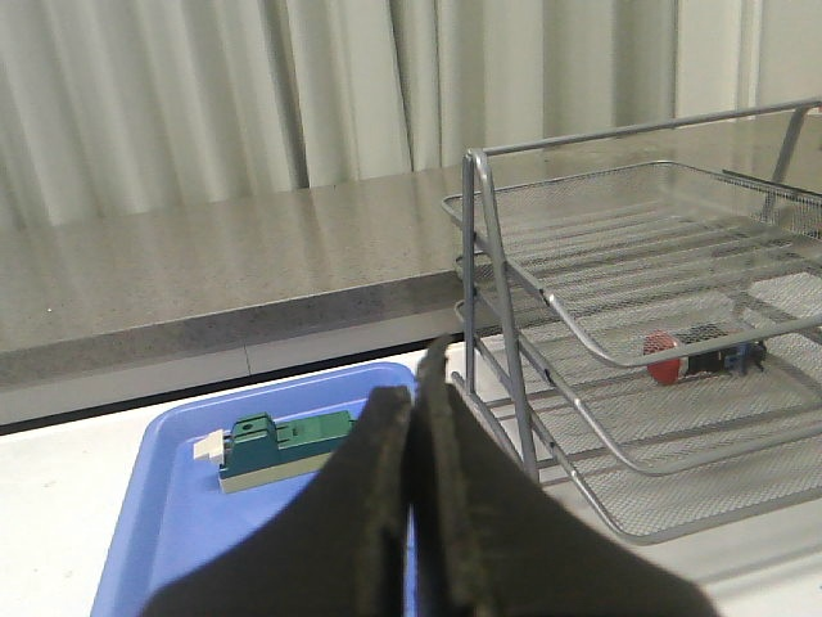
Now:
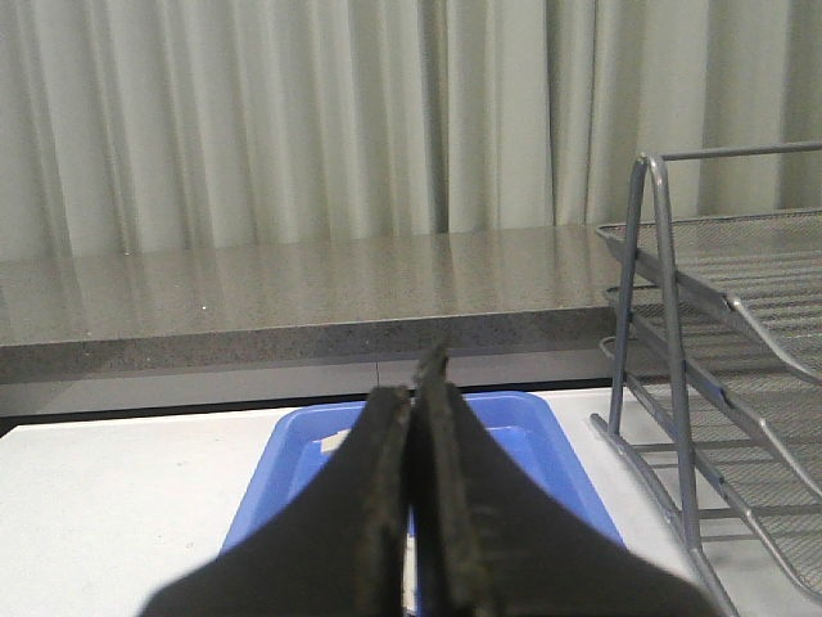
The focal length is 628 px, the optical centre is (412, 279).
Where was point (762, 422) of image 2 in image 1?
[576, 401]
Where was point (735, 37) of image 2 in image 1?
out of view
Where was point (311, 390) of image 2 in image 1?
[179, 382]
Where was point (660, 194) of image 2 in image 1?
[486, 188]
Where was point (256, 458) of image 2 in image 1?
[128, 466]
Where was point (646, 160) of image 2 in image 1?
[472, 157]
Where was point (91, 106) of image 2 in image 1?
out of view
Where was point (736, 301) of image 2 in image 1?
[551, 296]
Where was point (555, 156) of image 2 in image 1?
[407, 102]
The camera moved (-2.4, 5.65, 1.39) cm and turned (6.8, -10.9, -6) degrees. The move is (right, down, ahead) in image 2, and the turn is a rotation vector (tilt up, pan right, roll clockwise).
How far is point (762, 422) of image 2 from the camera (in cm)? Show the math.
In image 1: (576, 401)
Lens distortion: small
Corrected for the turn = (576, 401) rotated by (-6.8, 10.9, 6) degrees = (700, 518)
Shift in y = 518 − 422 = 96 px
Pixels from centre = 518 − 279 = 239 px
Depth = (focal length × move down − pixels from centre × move ahead) ÷ shift = (628 × 5.65 − 239 × 1.39) ÷ 96 = (3548.2 − 332.21) ÷ 96 = 3215.99 ÷ 96 = 33.5 cm
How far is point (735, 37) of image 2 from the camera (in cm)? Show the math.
In image 1: out of view, so can't triangulate
Estimated depth ≈ 120.6 cm
